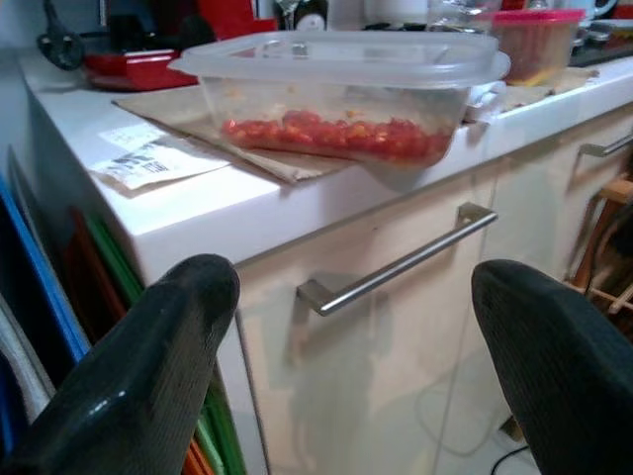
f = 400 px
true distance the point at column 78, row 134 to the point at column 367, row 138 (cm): 25.3
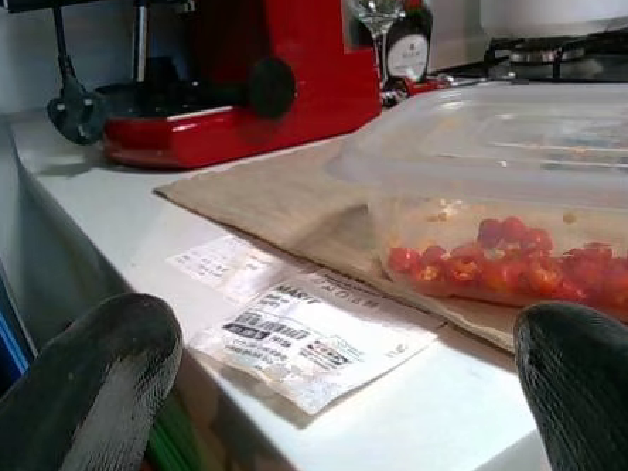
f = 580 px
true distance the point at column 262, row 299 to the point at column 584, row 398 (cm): 17.1
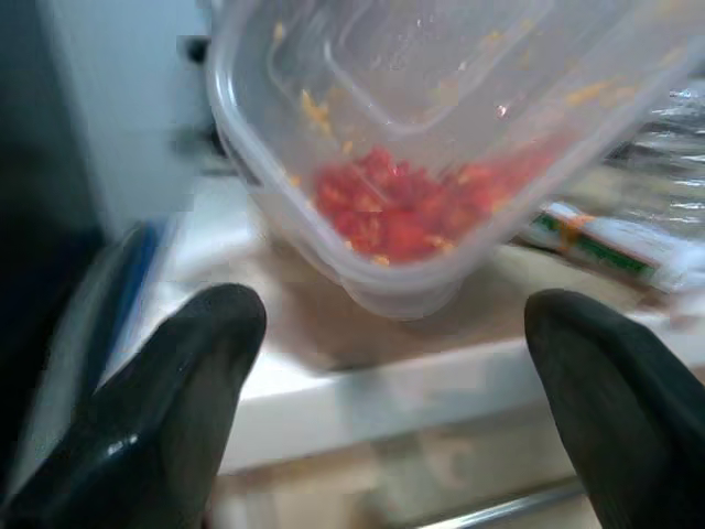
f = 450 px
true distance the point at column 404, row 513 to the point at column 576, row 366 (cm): 19.0
